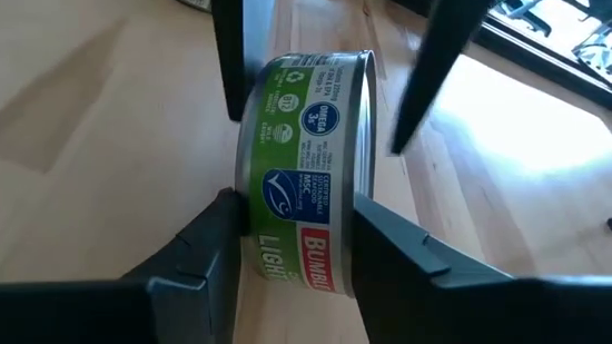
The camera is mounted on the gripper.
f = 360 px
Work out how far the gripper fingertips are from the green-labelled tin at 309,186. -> Estimated at 0.7 in.
